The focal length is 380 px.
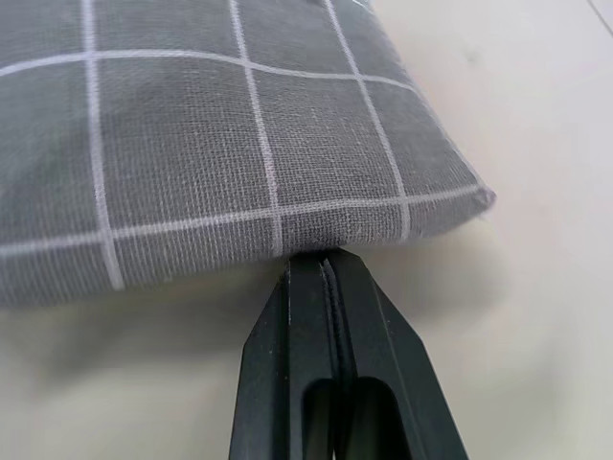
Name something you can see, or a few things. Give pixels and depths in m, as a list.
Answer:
- pouch (192,126): 0.080 m

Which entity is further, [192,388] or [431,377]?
[192,388]

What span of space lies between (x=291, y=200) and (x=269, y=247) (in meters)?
0.011

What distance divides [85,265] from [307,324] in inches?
1.64

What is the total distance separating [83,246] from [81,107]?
0.096ft

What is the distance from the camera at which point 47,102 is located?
74 mm

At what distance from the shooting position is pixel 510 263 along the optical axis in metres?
0.117

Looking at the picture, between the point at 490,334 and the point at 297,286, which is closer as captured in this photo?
the point at 297,286

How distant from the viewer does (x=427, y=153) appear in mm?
99

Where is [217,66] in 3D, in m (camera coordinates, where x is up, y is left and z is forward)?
(0.038, 0.020, 0.089)

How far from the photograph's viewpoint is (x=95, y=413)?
0.078 m

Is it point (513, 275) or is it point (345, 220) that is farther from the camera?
point (513, 275)

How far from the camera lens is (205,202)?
7.5cm

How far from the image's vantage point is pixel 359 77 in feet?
0.352

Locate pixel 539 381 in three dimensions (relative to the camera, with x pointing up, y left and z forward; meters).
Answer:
(-0.041, -0.065, 0.102)

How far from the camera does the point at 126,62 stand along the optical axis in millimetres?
82

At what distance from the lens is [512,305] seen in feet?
0.364
